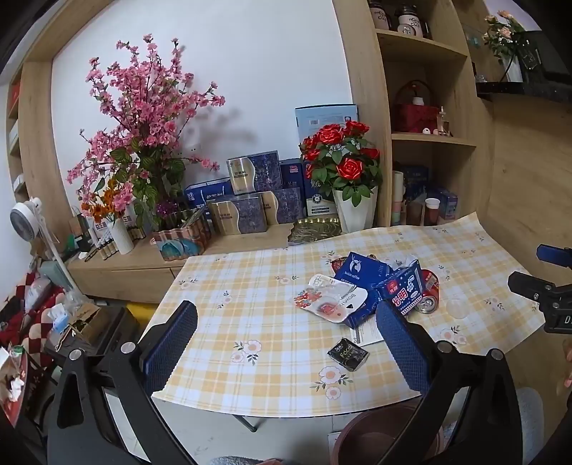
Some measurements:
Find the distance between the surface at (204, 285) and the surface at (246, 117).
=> 77.1 cm
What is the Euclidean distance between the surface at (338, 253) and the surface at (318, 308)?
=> 28.9 cm
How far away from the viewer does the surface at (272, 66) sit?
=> 79.2 cm
